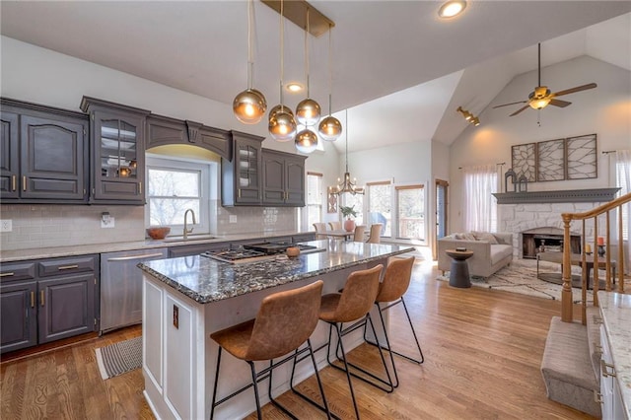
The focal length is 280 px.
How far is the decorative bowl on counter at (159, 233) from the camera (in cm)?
353.3
